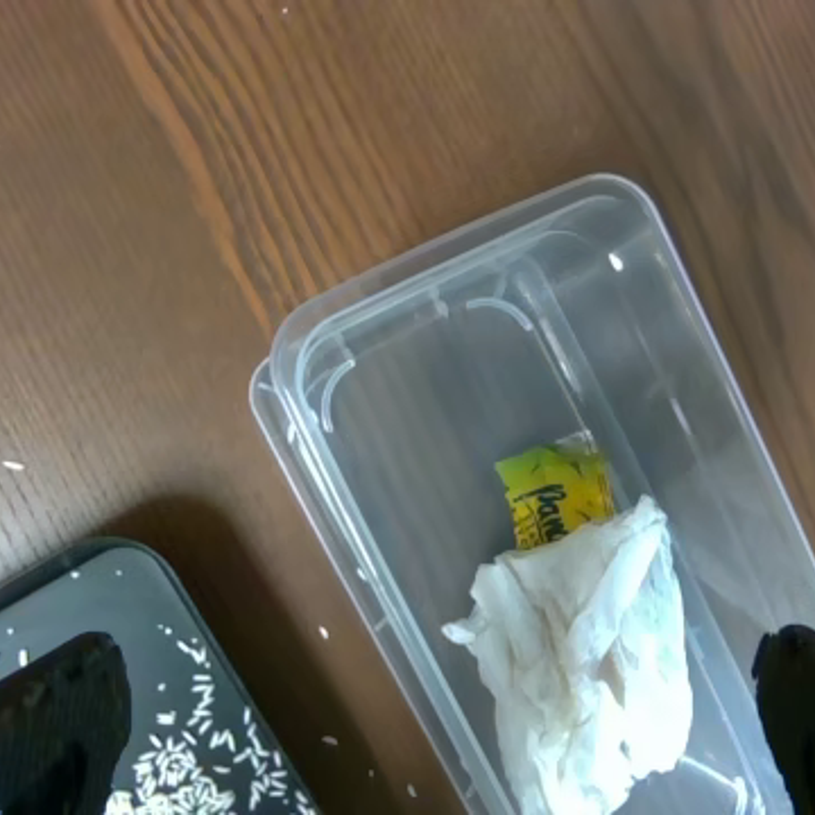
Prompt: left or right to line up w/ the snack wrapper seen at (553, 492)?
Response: Right.

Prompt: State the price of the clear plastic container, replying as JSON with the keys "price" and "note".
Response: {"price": null, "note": "The price can't be determined from the photo."}

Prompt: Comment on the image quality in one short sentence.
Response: The image is a little soft, but the main objects are easy to make out.

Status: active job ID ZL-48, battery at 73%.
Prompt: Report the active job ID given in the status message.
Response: The active job ID is ZL-48.

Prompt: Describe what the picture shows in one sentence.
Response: A clear plastic container holding a crumpled white tissue and a small yellow-green wrapper sits on a brown wooden table, next to a dark tray with scattered white rice-like grains.

